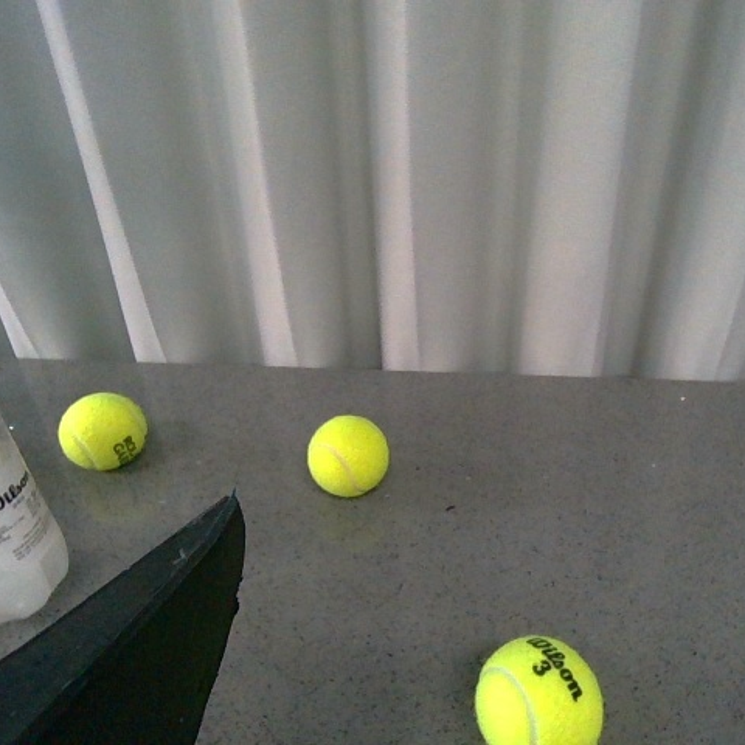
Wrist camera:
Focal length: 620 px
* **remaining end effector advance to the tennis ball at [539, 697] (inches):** 4
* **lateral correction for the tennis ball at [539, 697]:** right
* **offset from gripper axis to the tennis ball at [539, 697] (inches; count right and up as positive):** (2, -9)
